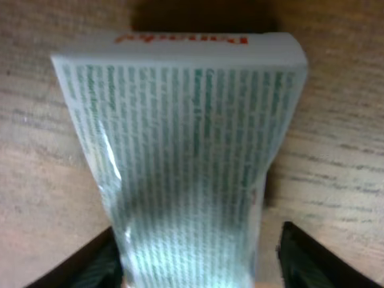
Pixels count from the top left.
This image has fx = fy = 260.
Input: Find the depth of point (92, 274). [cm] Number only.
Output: 7.0
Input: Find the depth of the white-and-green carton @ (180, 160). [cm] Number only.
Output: 6.3
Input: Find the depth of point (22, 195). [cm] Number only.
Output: 12.3
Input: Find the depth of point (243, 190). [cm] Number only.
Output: 6.7
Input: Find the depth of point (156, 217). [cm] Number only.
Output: 7.3
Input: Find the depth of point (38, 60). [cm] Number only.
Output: 8.6
